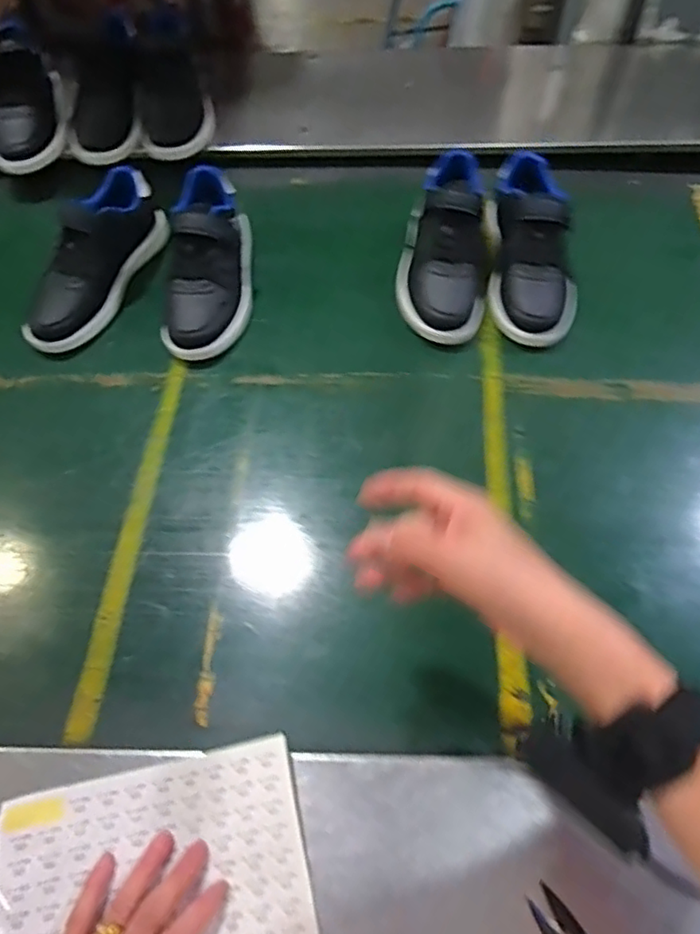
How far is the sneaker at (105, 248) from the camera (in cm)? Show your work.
Opposite edges: (145, 179), (30, 345)
True size parallel to the image plane ≈ 23.6 cm
Size in the image = √((145 - 30)² + (345 - 179)²) = 202 px
Focal length ≈ 620 px
Depth = focal length · true size / size in the image = 620 · 23.6 / 202 = 72.4 cm
